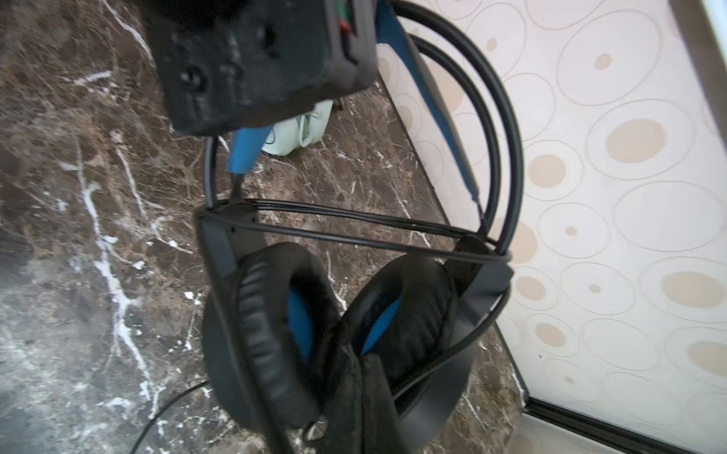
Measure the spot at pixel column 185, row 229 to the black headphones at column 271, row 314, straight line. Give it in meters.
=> A string stretched from the spot at pixel column 185, row 229 to the black headphones at column 271, row 314 would measure 0.277 m.
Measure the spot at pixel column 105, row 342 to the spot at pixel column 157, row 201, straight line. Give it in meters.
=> A string stretched from the spot at pixel column 105, row 342 to the spot at pixel column 157, row 201 would measure 0.155 m.
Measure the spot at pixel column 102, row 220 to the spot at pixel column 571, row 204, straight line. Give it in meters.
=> A string stretched from the spot at pixel column 102, row 220 to the spot at pixel column 571, row 204 would measure 0.677 m.
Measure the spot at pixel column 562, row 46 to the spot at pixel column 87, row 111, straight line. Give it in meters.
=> A string stretched from the spot at pixel column 562, row 46 to the spot at pixel column 87, row 111 would measure 0.630 m.
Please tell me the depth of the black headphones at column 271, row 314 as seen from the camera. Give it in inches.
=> The black headphones at column 271, row 314 sits 5.0 in from the camera.
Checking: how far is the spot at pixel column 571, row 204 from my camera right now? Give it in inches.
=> In this image, the depth of the spot at pixel column 571, row 204 is roughly 17.4 in.
